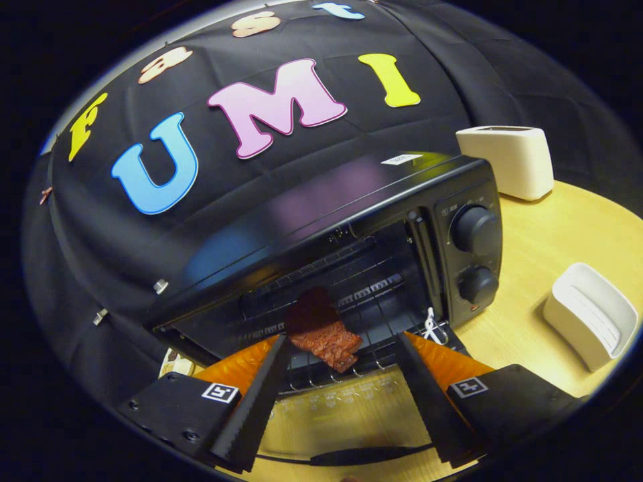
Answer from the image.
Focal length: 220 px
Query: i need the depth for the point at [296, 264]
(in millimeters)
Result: 123mm.
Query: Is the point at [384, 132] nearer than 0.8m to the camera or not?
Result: yes
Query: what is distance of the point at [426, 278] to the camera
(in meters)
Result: Its depth is about 0.145m.
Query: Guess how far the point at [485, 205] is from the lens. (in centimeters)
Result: 11.9cm or so.
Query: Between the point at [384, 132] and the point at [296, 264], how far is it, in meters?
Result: Just about 0.645m.
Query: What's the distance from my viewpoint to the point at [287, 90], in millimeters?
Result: The camera is 491mm from the point at [287, 90].
